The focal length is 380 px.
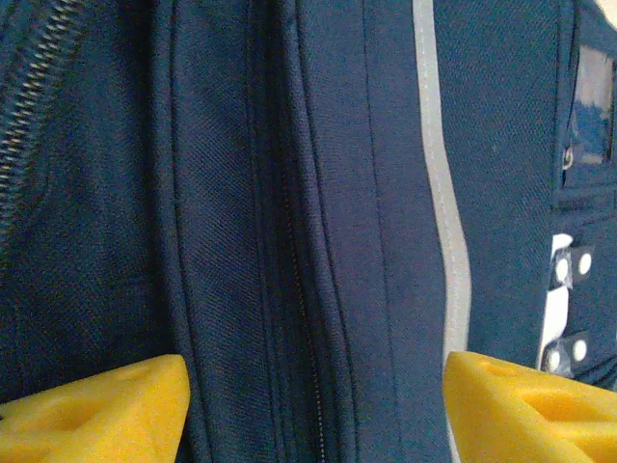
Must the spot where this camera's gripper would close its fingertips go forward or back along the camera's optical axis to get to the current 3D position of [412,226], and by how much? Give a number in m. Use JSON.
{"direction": "forward", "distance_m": 0.028}

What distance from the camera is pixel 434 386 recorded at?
12.3 cm

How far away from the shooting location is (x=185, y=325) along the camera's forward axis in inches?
3.51

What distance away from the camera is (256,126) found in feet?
0.321

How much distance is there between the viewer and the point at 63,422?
67 mm

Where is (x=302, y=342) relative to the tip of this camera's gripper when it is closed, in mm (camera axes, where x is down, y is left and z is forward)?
(-5, 3, 9)

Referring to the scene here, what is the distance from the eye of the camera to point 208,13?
91mm

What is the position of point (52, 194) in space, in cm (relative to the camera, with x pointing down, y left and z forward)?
(-0.8, 5.7, 8.4)

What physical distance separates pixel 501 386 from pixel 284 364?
0.052m

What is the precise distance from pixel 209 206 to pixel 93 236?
2.7 centimetres

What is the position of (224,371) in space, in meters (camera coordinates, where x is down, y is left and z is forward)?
(0.035, 0.021, 0.093)

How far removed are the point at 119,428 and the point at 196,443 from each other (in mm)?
35

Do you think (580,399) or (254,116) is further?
(254,116)

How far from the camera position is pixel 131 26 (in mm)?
90

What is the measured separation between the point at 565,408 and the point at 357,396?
0.049m

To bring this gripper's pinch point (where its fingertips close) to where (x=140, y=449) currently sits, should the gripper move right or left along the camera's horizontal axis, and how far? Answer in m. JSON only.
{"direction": "left", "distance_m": 0.033}

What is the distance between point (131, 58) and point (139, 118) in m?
0.015

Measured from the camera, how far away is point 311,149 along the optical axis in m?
0.094

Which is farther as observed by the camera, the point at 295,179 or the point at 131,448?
the point at 295,179

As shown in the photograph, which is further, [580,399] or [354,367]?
[354,367]

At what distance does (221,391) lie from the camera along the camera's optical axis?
0.093 meters

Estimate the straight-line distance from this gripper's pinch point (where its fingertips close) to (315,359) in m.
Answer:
0.008

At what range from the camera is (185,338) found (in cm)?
8.9

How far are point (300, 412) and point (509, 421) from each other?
0.181 ft

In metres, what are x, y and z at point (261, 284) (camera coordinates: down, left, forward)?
(0.014, 0.012, 0.098)
